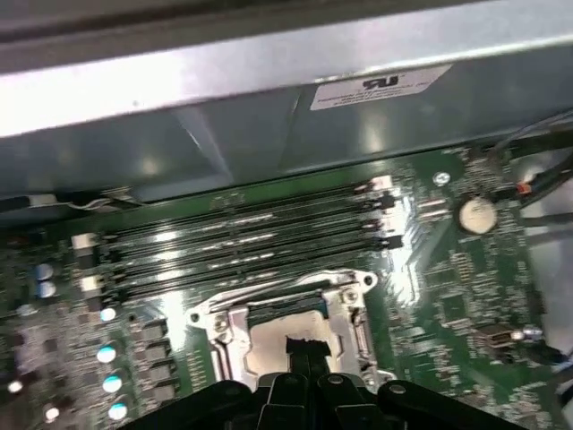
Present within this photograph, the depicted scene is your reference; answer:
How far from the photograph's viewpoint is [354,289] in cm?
19.0

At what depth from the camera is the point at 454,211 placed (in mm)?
199

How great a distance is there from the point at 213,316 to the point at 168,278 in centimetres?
3.1

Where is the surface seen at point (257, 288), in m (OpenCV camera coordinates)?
(-0.015, 0.036, 0.189)

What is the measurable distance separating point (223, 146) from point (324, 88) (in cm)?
4.4

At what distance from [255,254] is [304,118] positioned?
4.16 inches

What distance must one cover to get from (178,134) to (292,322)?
4.66 inches

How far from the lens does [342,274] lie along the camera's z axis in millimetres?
191

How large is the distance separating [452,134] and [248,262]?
0.400 feet

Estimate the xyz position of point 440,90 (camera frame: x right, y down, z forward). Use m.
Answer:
(0.041, -0.034, 0.093)

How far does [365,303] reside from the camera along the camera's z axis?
195 millimetres

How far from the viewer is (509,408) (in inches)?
7.87

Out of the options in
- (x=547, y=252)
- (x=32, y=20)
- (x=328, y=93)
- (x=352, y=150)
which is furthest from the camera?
(x=547, y=252)

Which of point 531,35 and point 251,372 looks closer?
point 531,35

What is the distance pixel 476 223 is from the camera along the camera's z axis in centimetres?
19.4

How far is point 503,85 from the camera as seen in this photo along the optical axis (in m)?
0.10

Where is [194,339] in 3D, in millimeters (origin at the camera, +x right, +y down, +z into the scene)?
(-48, 63, 188)

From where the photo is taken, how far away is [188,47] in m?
0.04

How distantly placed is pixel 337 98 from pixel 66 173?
9.7 centimetres

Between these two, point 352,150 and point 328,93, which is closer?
point 328,93

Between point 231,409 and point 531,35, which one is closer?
point 531,35

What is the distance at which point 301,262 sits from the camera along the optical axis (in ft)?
0.63

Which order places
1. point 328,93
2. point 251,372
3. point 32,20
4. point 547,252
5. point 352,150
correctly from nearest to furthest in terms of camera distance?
point 32,20 < point 328,93 < point 352,150 < point 251,372 < point 547,252
